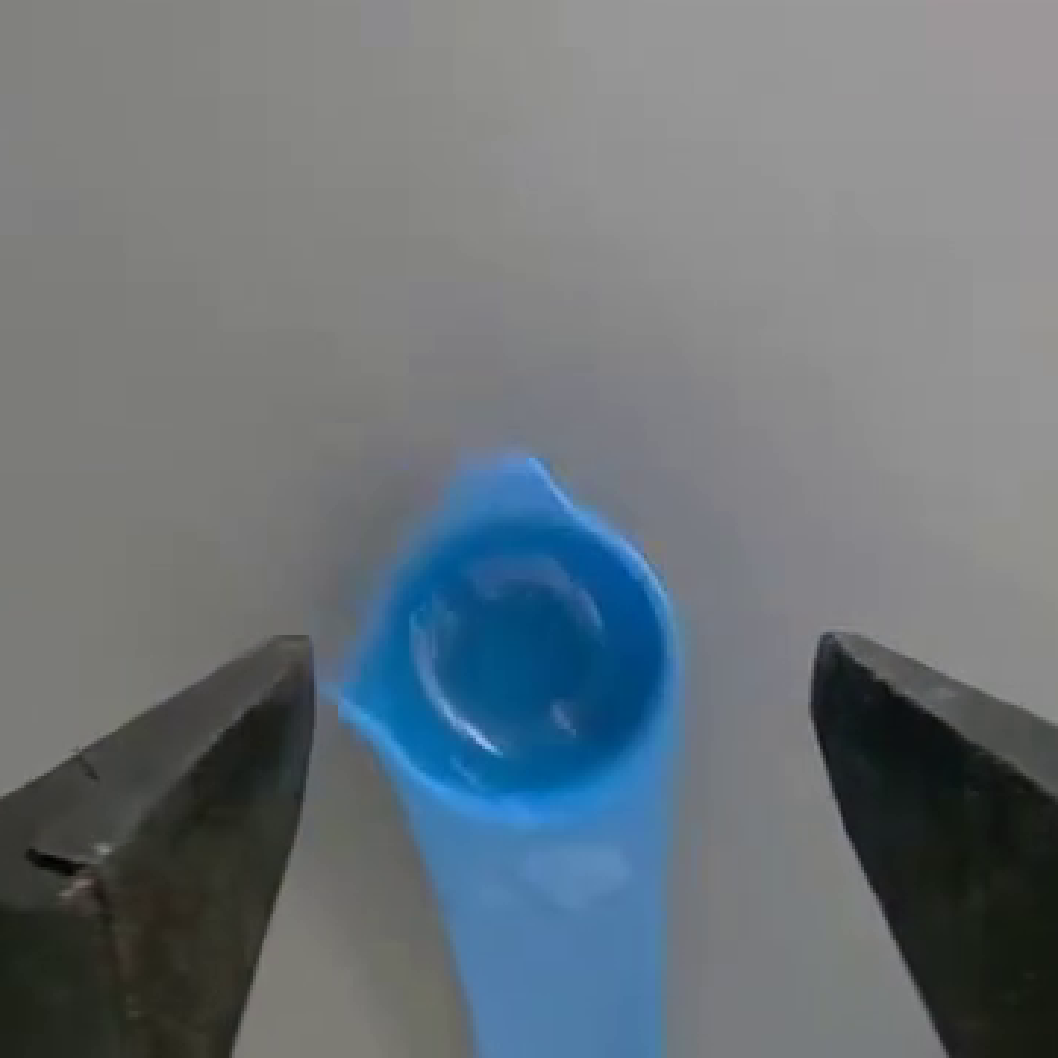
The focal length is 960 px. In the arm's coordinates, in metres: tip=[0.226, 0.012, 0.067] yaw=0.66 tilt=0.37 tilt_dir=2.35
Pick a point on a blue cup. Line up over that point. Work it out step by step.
Blue cup: at (518, 662)
Spot straight below the gripper: (577, 642)
Error right in the picture ~ -0.010 m
Error up in the picture ~ -0.003 m
Picture right, in the arm's axes = (cos(yaw), sin(yaw)) = (cos(0.66), sin(0.66)) = (0.790, 0.613)
Picture up, in the arm's axes = (-sin(yaw), cos(yaw)) = (-0.613, 0.790)
Move = error right * picture right + error up * picture up = -0.010 * (0.790, 0.613) + (-0.003) * (-0.613, 0.790) = (-0.006, -0.009) m
New position = tip + move = (0.226, 0.012) + (-0.006, -0.009) = (0.220, 0.003) m
Length of the move = sqrt((-0.006)**2 + (-0.009)**2) = 0.011 m
Already lined up (within 0.02 m)? 0.011 < 0.02, so yes
